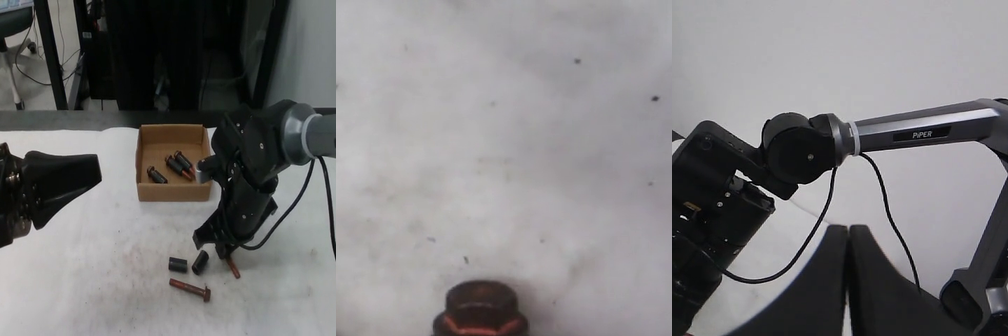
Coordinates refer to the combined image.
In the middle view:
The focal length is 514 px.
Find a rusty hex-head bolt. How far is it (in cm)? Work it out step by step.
Pixel: (481, 314)
Edge pixels: (441, 314), (522, 314)
Span in pixels = 522 − 441 = 81 px
True span ≈ 1.7 cm
Depth = focal length × true span ÷ span in pixels = 514 × 1.7 ÷ 81 = 10.8 cm
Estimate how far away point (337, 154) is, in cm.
11.0
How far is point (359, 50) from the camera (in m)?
0.11
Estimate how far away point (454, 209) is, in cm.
11.1
